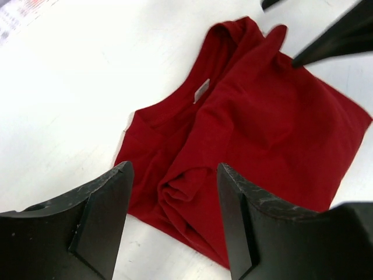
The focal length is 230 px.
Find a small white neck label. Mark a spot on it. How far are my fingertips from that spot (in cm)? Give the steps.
Where the fingertips would meet: at (173, 168), depth ≈ 14.9 cm
Small white neck label: at (201, 90), depth ≈ 26.6 cm
Ahead = object depth - fingertip depth = 26.6 - 14.9 = 11.7 cm
Right of the fingertips ≈ 2.8 cm
Down from the fingertips ≈ -7.6 cm
Total distance = √(ahead² + right² + down²) = √(11.7² + 2.8² + (-7.6)²) = 14.2 cm
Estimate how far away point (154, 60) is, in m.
0.283
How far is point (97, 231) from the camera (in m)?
0.091
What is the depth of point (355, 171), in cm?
29.8
